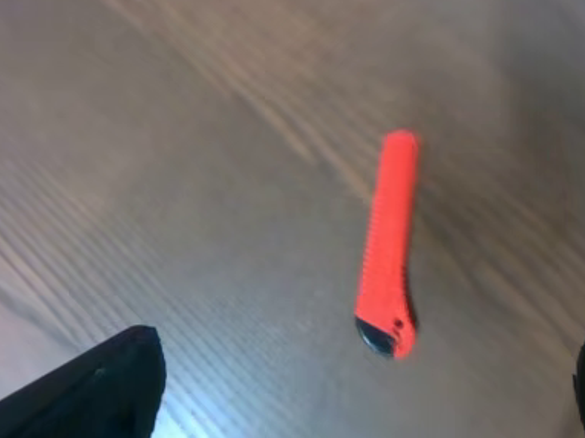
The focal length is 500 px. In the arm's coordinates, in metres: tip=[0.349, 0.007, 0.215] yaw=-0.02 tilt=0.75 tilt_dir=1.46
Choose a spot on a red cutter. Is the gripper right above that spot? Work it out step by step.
Red cutter: at (388, 244)
Spot straight below the gripper: (333, 335)
Error right in the image: about 0.032 m
Error up in the image: about 0.056 m
Image right, in the arm's axes = (cos(yaw), sin(yaw)) = (cos(-0.02), sin(-0.02)) = (1.000, -0.020)
Image up, in the arm's axes = (-sin(yaw), cos(yaw)) = (0.020, 1.000)
Move = error right * image right + error up * image up = 0.032 * (1.000, -0.020) + 0.056 * (0.020, 1.000) = (0.033, 0.055) m
Goal = tip + move = (0.349, 0.007) + (0.033, 0.055) = (0.382, 0.062) m
Distance to move = sqrt(0.033^2 + 0.055^2) = 0.064 m
Lined up (within 0.02 m)? 0.064 >= 0.02, so no
